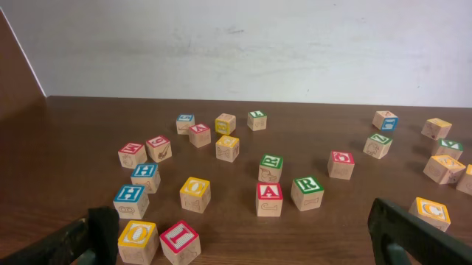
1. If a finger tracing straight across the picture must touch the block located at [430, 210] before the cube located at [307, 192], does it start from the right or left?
Right.
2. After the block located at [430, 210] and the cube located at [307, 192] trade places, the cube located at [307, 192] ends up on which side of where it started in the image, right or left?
Right.
